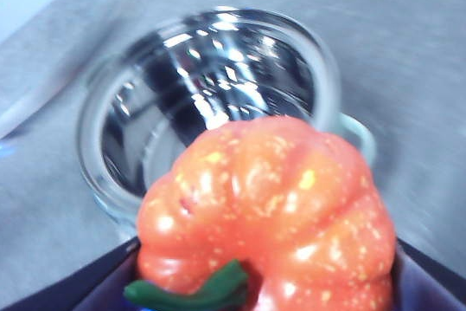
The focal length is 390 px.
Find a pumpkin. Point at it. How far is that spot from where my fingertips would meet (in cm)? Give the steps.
Where the fingertips would meet: at (265, 242), depth ≈ 13.4 cm
Pumpkin: at (272, 238), depth ≈ 9.4 cm
Forward = object depth - fingertip depth = 9.4 - 13.4 = -4.0 cm
Right of the fingertips ≈ 0.2 cm
Down from the fingertips ≈ -0.9 cm
Straight-line distance = √(forward² + right² + down²) = √((-4.0)² + 0.2² + (-0.9)²) = 4.1 cm
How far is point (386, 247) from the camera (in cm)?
9.6
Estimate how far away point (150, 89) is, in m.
0.427
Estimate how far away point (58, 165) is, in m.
0.530
